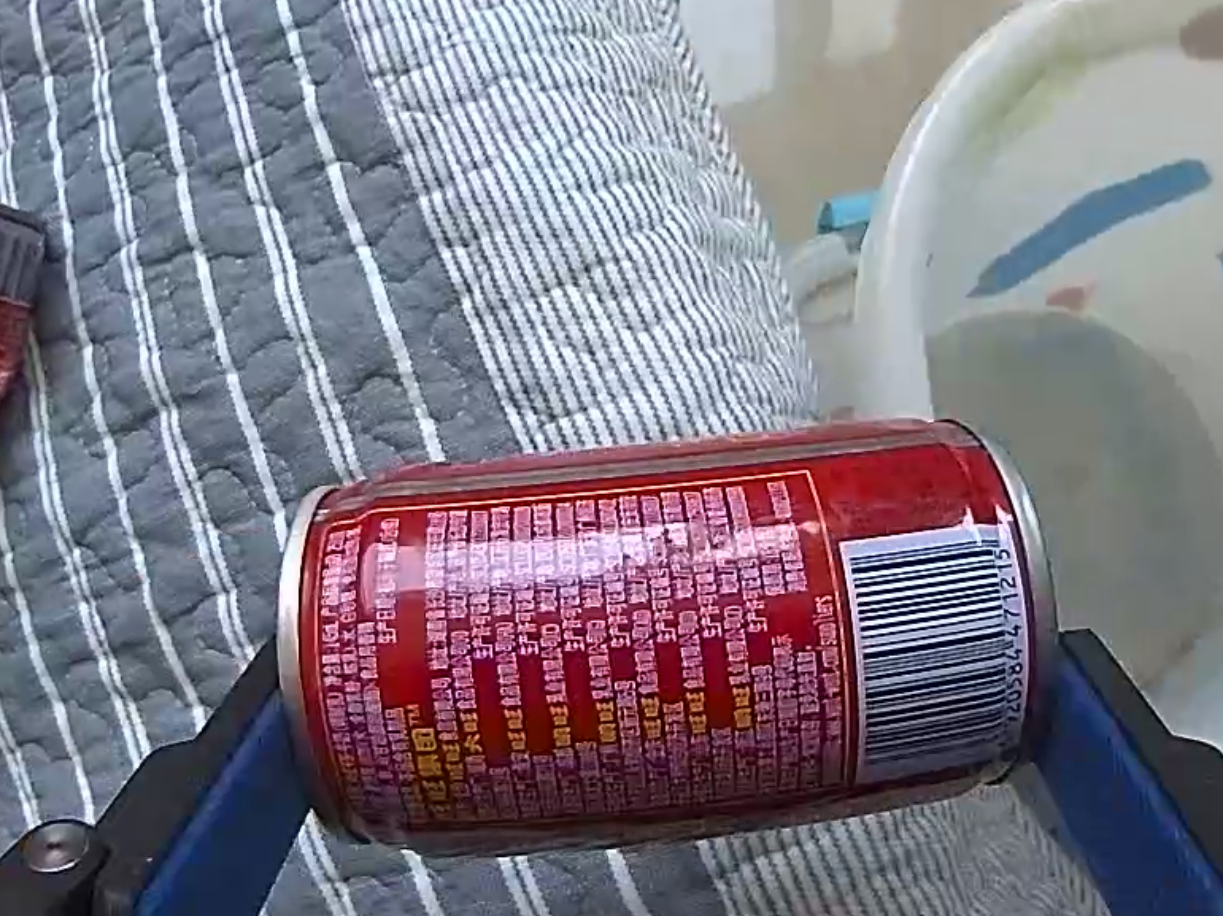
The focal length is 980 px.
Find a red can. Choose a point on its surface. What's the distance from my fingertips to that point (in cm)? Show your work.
Where the fingertips would meet: pixel (692, 649), depth ~ 12.9 cm
Red can: pixel (710, 635), depth ~ 9.6 cm
Ahead = object depth - fingertip depth = 9.6 - 12.9 = -3.3 cm
Right of the fingertips ~ 0.2 cm
Down from the fingertips ~ -1.1 cm
Total distance = sqrt(ahead**2 + right**2 + down**2) = sqrt((-3.3)**2 + 0.2**2 + (-1.1)**2) = 3.5 cm
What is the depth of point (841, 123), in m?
0.530
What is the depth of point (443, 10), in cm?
24.1
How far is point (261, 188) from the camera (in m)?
0.235
